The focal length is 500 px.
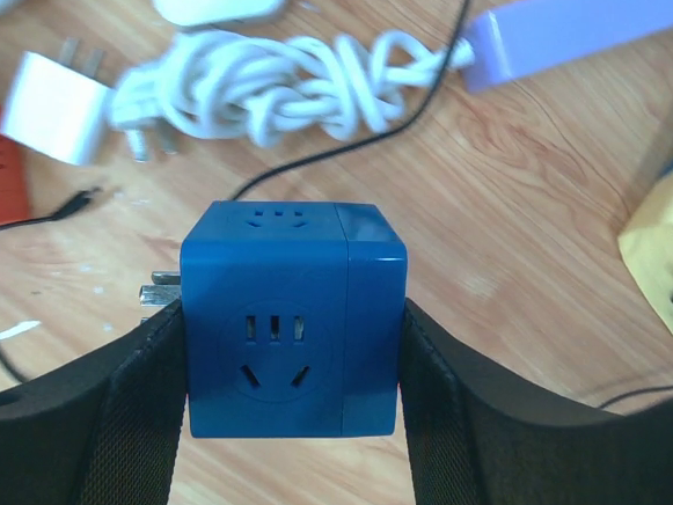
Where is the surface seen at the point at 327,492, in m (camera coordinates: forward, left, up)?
(0.301, 0.006, -0.144)

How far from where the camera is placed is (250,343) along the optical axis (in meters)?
0.13

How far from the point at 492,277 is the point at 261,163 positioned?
0.15 meters

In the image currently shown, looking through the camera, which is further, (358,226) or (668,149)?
(668,149)

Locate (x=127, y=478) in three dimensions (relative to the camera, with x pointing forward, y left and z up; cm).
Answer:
(8.6, 3.7, -4.0)

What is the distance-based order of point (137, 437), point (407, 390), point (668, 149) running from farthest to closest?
point (668, 149) → point (407, 390) → point (137, 437)

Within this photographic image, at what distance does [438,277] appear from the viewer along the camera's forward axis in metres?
0.29

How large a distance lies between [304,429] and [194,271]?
5.3cm

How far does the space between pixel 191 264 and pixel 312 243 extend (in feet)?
0.10

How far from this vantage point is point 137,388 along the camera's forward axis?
0.298 ft

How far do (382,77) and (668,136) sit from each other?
17.5 cm

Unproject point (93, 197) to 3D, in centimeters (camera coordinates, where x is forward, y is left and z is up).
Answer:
(26.3, 13.2, 3.0)

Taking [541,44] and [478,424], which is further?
[541,44]

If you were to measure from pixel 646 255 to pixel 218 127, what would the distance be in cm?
24.6

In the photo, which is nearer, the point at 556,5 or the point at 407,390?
the point at 407,390

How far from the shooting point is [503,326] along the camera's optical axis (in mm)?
293

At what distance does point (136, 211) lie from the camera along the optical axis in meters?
0.27

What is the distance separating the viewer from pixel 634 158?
28.4 cm

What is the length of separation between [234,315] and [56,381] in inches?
1.86

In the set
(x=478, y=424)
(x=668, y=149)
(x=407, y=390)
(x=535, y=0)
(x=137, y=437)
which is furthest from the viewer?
(x=668, y=149)

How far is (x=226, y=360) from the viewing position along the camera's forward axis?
127 millimetres

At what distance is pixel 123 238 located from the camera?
269 millimetres

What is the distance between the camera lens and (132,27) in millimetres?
252
